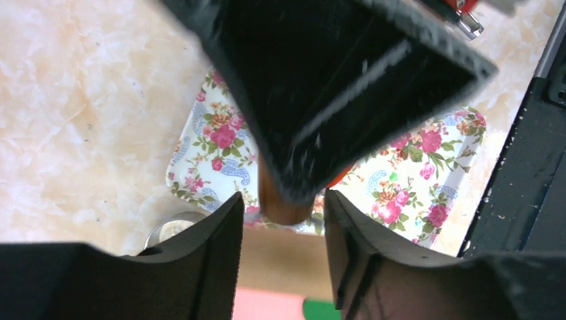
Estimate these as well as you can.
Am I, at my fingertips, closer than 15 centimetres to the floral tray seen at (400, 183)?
no
